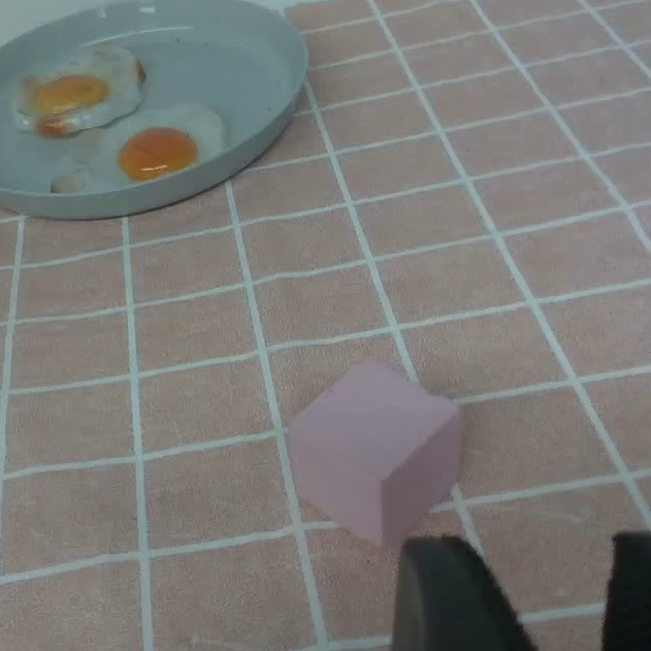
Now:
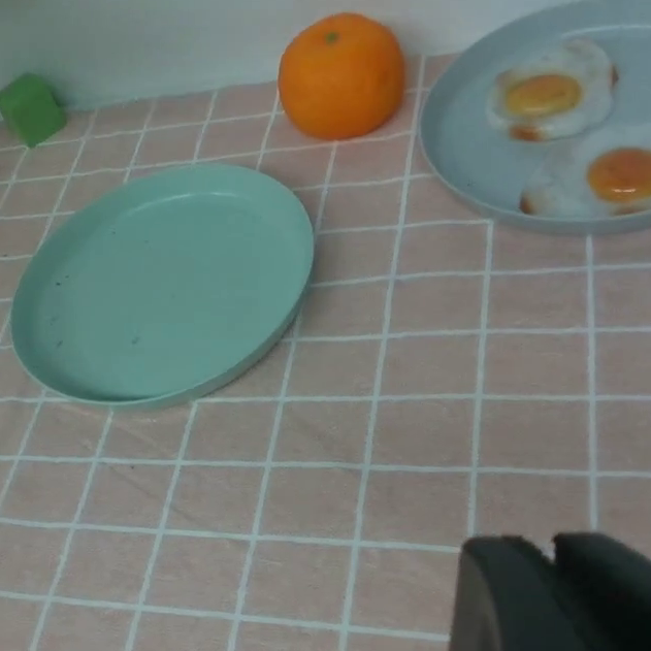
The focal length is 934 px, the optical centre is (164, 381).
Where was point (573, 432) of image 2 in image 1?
[114, 416]
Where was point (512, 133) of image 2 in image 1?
[39, 130]
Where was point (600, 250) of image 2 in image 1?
[137, 229]
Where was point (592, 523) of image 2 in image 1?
[140, 514]
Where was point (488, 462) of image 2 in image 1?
[17, 466]
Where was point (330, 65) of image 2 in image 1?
out of view
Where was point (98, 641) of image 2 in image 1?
out of view
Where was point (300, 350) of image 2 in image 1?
out of view
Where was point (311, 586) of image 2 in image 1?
out of view
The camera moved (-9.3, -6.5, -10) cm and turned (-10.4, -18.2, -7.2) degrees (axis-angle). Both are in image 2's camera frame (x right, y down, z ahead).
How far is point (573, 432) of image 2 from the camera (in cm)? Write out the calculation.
Match in image 1: (114, 416)
Lens distortion: small
Without the rotation = (114, 416) rotated by (10.4, 18.2, 7.2) degrees = (425, 255)
Disparity in y = 255 − 432 = -177 px
Pixels from centre = 255 − 381 = -126 px
Depth = (focal length × move down − pixels from centre × move ahead) / disparity = (934 × (-6.5) − (-126) × (-10)) / (-177) = (-6071 − 1260) / (-177) = -7331 / (-177) = 41.4 cm
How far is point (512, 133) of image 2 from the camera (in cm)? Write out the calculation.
Match in image 1: (39, 130)
Lens distortion: small
Without the rotation = (39, 130) rotated by (10.4, 18.2, 7.2) degrees = (387, -65)
Disparity in y = -65 − 133 = -198 px
Pixels from centre = -65 − 381 = -446 px
Depth = (focal length × move down − pixels from centre × move ahead) / disparity = (934 × (-6.5) − (-446) × (-10)) / (-198) = (-6071 − 4460) / (-198) = -10531 / (-198) = 53.2 cm
